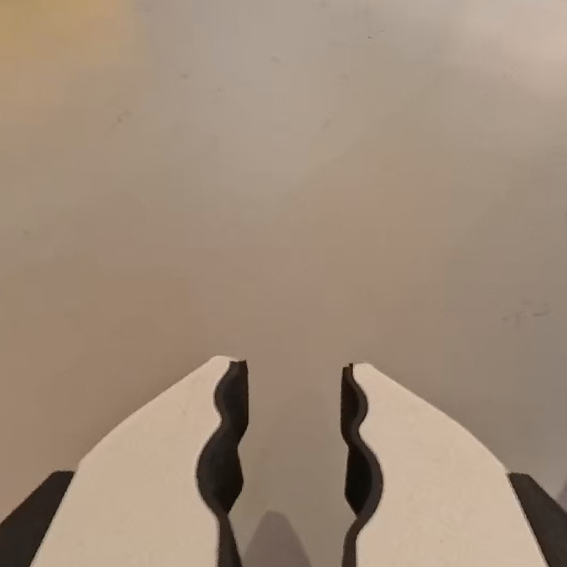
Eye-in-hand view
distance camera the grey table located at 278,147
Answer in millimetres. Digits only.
327
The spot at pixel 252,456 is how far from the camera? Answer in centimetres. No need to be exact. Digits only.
19
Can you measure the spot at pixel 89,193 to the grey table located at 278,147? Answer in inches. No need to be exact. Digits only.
4
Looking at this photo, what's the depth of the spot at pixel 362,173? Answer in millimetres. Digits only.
307
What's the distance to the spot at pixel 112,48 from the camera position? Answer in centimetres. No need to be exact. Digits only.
41
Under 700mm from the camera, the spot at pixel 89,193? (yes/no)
yes
